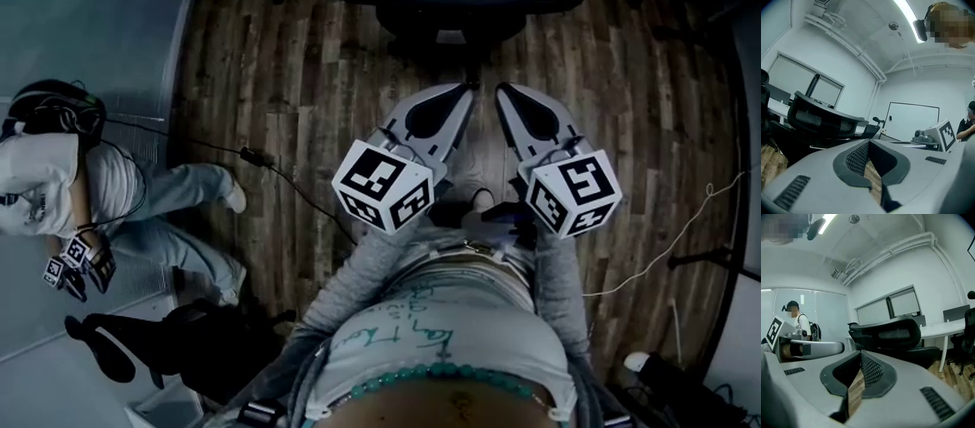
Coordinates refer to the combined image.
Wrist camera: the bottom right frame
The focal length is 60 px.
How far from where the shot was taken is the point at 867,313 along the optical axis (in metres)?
2.266

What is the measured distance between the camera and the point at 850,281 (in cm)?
211.3

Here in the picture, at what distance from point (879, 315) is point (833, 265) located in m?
2.738

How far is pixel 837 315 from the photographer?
1.928 metres

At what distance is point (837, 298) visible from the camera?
200.6 centimetres

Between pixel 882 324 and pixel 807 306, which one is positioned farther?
pixel 807 306

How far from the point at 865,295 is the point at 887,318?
106.4cm

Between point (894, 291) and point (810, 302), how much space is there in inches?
91.73

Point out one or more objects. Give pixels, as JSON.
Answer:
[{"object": "chair", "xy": [889, 335]}, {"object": "table", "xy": [946, 327]}]

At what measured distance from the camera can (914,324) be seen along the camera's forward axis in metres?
0.197

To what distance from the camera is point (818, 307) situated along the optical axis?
149.0cm

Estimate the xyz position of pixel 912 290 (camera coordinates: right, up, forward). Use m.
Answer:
(1.147, 0.780, 1.380)

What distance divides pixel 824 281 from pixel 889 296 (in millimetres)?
2205

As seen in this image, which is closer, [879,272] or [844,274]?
[879,272]

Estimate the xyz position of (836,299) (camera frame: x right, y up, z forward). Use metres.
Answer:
(-1.079, 0.758, 1.988)

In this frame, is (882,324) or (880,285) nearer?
(882,324)

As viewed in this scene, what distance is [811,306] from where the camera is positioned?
1336 mm

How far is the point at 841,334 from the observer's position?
1.938 m
